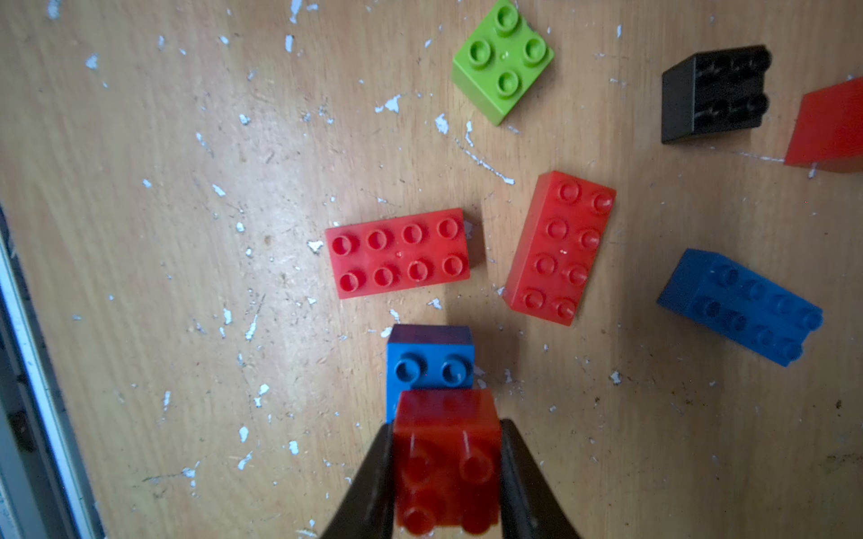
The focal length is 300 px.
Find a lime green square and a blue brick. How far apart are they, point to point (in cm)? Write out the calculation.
Lime green square: pixel (504, 55), depth ≈ 12.6 cm
Blue brick: pixel (720, 294), depth ≈ 14.4 cm
Gap in the image plane ≈ 14.3 cm
Depth gap = 14.4 - 12.6 = 1.8 cm
Total distance = √(gap in the image plane² + depth gap²) = √(14.3² + 1.8²) = 14.4 cm
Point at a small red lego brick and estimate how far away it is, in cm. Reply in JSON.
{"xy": [571, 205], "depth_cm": 13.5}
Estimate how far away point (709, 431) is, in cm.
17.8
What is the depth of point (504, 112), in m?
0.130
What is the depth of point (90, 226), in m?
0.154
